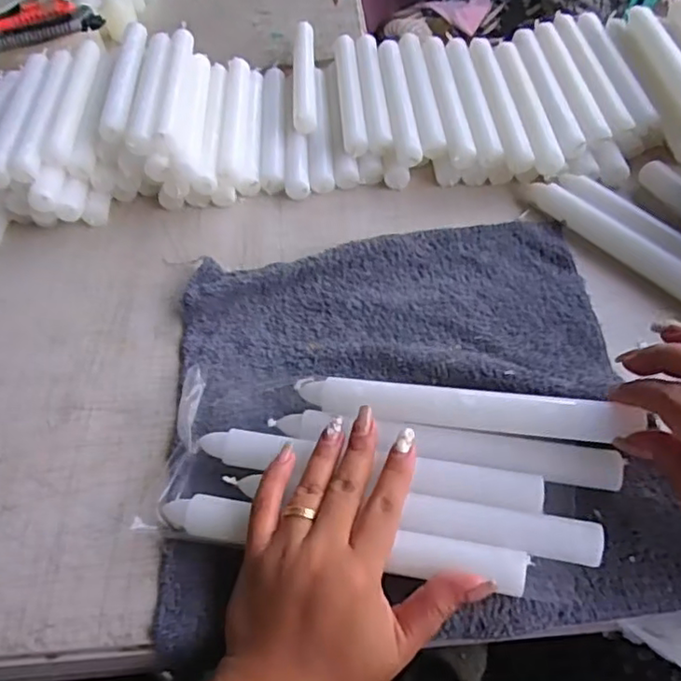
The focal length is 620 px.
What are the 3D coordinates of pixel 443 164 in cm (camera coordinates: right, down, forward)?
(8.9, -15.3, 53.9)

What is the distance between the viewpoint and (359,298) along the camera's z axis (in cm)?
46.3

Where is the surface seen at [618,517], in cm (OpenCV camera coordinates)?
(15.2, 9.7, 33.9)

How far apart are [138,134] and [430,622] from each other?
1.399 feet

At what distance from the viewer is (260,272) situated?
470 millimetres

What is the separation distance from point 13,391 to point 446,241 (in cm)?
34.5

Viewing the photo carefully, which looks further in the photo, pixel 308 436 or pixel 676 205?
pixel 676 205

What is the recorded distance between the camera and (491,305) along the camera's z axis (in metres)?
0.449

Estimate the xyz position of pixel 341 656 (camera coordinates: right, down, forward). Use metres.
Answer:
(0.001, 0.145, 0.285)

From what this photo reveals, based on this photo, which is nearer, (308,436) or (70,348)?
(308,436)

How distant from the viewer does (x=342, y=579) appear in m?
0.293

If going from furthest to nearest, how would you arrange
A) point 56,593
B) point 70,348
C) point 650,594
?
point 70,348
point 56,593
point 650,594

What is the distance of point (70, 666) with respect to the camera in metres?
0.338

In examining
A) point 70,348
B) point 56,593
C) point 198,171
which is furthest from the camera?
point 198,171

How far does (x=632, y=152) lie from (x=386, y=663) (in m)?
0.456

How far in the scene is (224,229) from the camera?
0.543 m

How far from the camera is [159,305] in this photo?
485 millimetres

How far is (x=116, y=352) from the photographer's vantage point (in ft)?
1.521

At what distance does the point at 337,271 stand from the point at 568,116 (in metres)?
0.245

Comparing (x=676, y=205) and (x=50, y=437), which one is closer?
(x=50, y=437)

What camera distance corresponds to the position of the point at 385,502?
321mm

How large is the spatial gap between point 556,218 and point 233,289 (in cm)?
26.3
